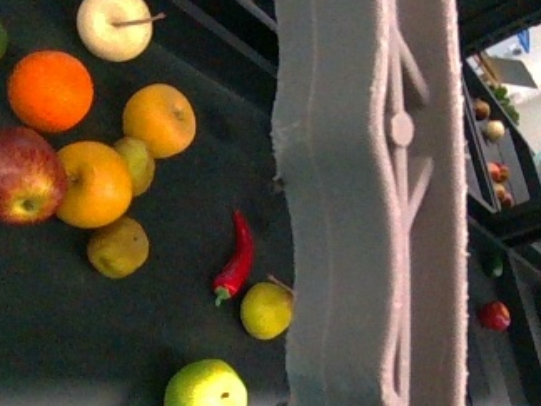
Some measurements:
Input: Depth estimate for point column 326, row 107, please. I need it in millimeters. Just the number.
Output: 66
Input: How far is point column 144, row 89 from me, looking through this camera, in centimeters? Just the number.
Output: 77.1
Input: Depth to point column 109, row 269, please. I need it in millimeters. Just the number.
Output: 646
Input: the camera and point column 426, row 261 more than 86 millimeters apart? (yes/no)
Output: no
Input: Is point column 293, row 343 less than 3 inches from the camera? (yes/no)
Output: yes
